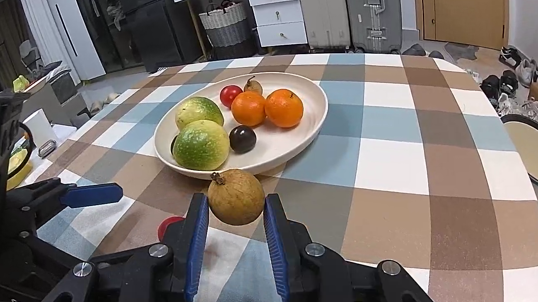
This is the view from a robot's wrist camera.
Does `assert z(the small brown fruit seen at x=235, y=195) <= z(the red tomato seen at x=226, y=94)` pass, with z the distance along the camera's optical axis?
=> yes
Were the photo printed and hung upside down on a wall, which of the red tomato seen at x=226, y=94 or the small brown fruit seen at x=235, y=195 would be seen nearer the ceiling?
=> the small brown fruit
